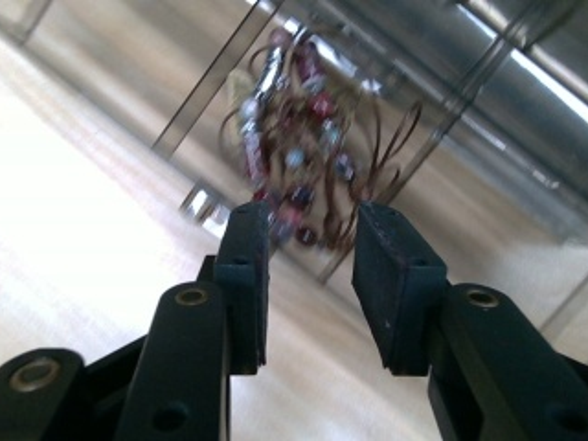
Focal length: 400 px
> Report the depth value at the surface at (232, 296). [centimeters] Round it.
8 centimetres
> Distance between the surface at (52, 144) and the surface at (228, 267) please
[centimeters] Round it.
14 centimetres
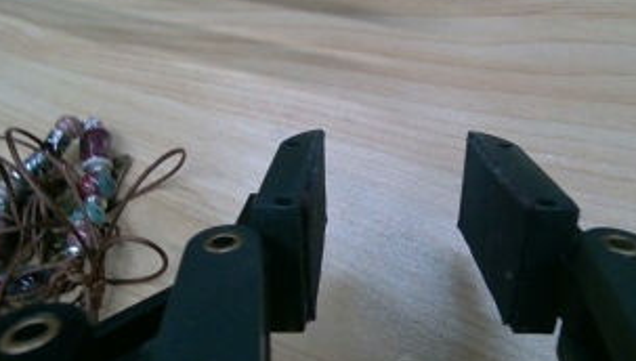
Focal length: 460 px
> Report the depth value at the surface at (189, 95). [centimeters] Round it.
17 centimetres
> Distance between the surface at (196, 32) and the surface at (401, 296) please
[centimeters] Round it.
14 centimetres
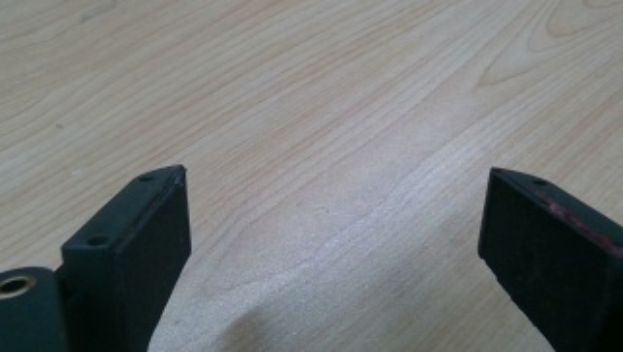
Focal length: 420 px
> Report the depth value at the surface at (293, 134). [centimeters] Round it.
16 centimetres
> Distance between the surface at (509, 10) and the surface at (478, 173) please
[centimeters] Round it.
10 centimetres
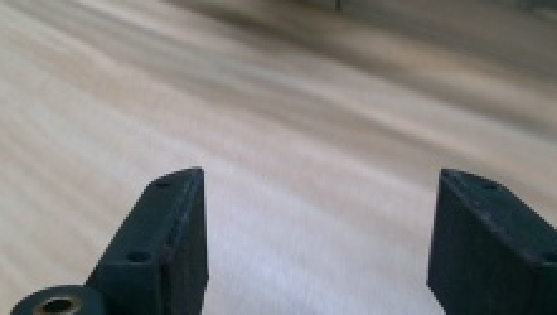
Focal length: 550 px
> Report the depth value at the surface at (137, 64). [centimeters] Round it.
19 centimetres
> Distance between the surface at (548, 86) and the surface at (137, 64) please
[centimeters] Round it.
14 centimetres
